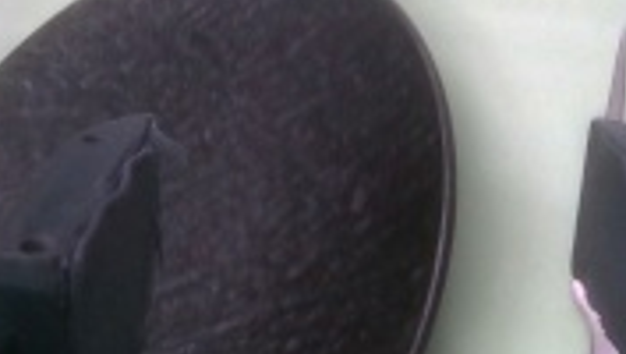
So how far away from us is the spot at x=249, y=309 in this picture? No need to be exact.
0.19 m
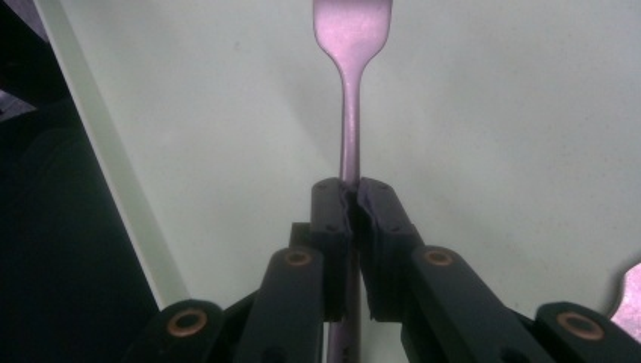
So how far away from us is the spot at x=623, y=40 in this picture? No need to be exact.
0.13 m
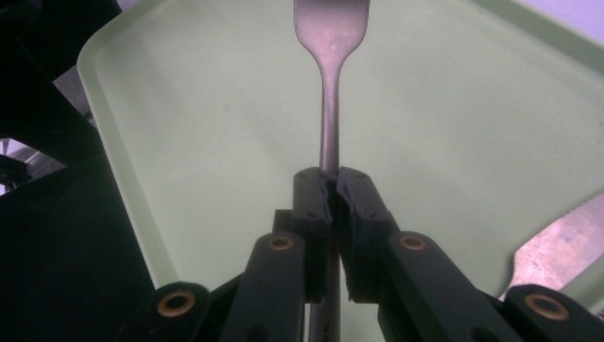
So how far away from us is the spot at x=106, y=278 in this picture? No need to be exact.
0.21 m
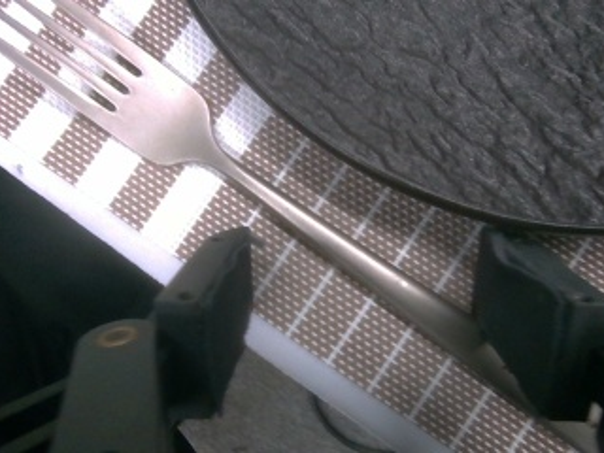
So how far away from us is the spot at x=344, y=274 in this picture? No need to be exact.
0.11 m
